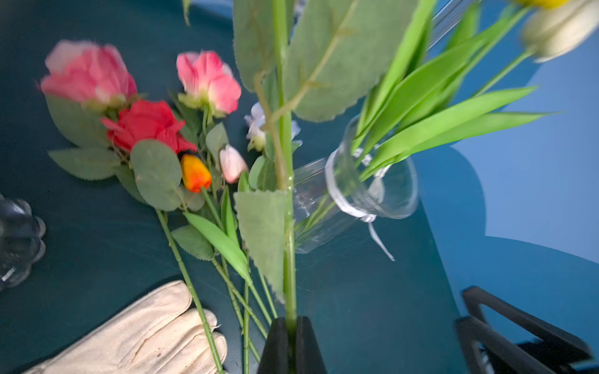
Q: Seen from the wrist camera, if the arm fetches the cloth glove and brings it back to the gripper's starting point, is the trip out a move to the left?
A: yes
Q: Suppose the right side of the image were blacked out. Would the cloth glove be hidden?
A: no
